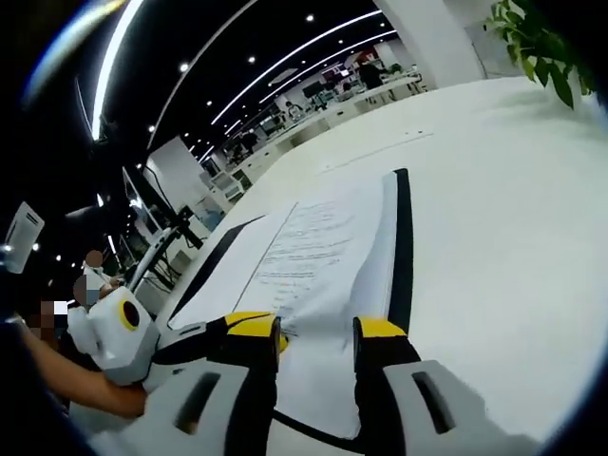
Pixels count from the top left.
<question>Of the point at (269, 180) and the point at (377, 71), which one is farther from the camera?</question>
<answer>The point at (377, 71)</answer>
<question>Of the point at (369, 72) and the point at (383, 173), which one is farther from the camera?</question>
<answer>The point at (369, 72)</answer>
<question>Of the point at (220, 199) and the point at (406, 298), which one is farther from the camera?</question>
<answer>The point at (220, 199)</answer>
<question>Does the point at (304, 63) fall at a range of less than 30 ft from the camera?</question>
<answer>Yes</answer>
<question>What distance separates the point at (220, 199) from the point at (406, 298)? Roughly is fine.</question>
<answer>12 ft</answer>
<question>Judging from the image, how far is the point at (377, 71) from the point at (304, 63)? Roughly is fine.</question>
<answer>9 ft</answer>
